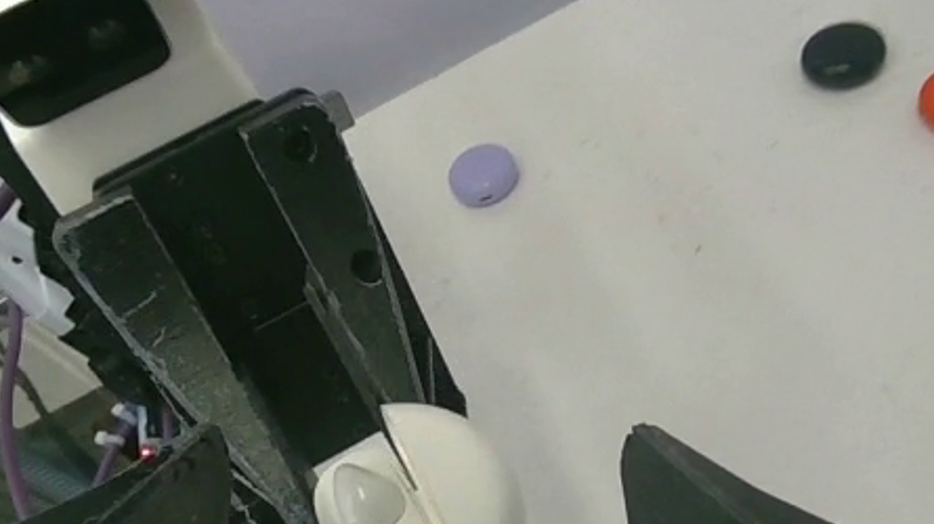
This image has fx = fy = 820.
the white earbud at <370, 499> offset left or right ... 1 centimeter left
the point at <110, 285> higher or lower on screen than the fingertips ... higher
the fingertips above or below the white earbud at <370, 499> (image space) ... above
